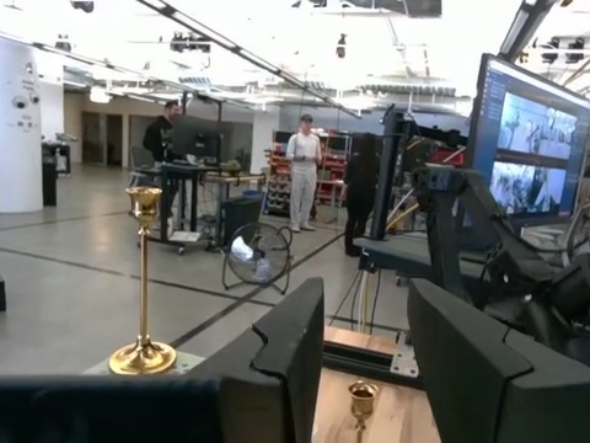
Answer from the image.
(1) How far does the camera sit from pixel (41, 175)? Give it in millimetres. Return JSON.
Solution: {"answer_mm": 5365}
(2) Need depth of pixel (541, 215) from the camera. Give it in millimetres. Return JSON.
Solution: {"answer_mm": 1113}
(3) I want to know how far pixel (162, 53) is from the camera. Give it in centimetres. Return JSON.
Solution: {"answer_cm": 588.3}
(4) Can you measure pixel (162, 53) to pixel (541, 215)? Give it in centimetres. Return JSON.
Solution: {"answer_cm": 593.4}
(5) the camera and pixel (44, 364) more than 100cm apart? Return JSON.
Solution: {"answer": true}
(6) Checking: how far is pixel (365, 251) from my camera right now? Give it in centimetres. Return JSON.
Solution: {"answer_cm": 119.4}
